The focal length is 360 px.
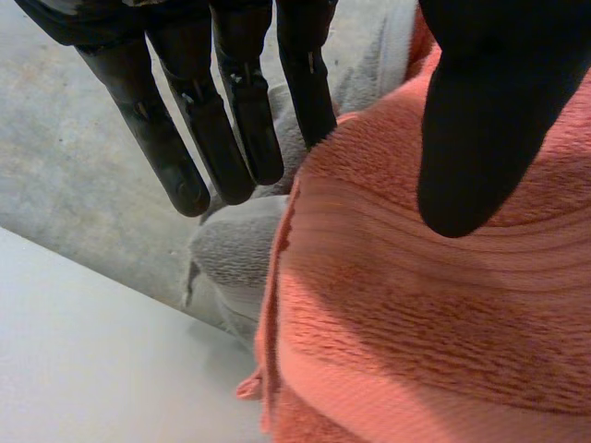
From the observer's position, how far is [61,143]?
0.417 m

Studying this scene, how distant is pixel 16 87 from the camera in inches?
16.32

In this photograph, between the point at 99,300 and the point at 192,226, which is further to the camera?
the point at 192,226

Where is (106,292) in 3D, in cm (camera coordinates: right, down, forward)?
(-19.3, 6.9, 36.7)

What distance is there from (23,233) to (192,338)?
9.44 inches

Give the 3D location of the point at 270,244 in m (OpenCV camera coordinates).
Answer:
(-0.017, 0.012, 0.230)

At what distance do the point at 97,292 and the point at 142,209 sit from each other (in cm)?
10.9

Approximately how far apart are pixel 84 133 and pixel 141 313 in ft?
0.741

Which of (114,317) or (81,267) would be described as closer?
(114,317)

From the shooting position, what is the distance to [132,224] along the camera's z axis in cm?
42.2

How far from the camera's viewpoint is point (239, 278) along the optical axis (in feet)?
0.777

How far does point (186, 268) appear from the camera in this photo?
426 mm

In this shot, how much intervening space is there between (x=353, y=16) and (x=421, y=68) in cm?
27.3

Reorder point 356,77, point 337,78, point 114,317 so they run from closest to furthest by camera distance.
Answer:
1. point 356,77
2. point 114,317
3. point 337,78

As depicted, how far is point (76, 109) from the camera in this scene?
1.380 feet

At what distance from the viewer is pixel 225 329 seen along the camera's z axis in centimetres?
41.6

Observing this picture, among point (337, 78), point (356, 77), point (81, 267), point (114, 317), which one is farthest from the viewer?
point (337, 78)

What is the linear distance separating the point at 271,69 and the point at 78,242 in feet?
1.006

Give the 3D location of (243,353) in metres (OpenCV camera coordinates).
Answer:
(-0.054, 0.131, 0.369)

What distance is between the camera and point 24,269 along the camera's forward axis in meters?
0.338

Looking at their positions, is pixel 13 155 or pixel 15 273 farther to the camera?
pixel 13 155

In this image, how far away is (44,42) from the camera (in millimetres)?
420

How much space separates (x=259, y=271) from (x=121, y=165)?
0.281 m
